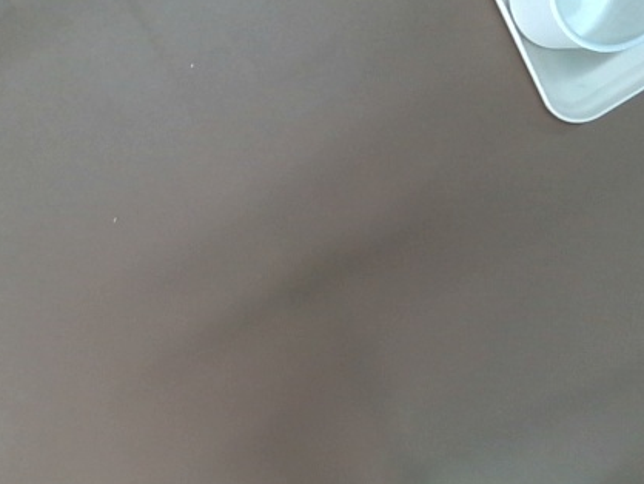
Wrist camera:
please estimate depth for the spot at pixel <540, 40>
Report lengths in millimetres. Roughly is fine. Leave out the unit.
486
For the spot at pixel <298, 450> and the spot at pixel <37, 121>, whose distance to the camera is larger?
spot at pixel <298, 450>
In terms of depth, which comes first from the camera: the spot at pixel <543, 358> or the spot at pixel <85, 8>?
spot at pixel <85, 8>
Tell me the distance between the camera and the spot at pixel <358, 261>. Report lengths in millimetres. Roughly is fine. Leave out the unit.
545
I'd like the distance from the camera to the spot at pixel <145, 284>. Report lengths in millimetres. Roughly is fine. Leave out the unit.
531
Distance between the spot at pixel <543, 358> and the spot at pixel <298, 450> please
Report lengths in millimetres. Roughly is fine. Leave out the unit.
257
